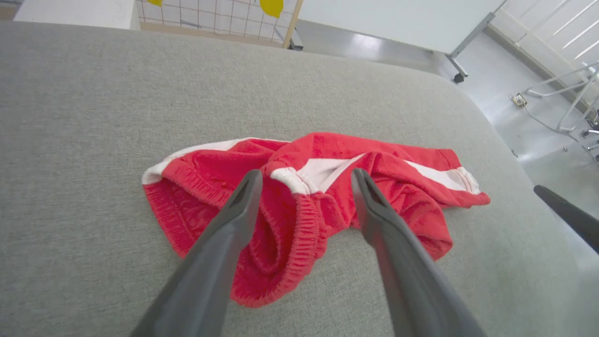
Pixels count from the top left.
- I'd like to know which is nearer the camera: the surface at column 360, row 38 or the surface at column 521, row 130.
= surface at column 360, row 38
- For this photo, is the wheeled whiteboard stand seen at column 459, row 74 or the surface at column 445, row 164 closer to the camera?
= surface at column 445, row 164
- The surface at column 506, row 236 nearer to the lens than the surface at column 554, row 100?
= yep
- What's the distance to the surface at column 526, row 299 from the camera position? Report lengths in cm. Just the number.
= 26.0
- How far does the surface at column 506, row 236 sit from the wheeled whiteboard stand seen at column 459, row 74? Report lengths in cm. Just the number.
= 147.0
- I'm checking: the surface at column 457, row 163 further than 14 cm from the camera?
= yep
